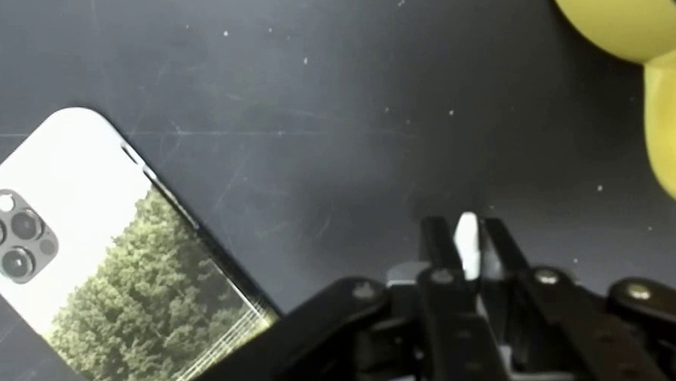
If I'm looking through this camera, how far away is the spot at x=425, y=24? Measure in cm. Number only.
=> 18.5
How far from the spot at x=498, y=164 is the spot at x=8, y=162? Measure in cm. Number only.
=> 17.7
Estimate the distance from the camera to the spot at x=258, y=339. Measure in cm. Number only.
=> 10.4
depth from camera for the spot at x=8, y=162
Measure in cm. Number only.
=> 20.8
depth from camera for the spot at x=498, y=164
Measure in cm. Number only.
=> 19.0
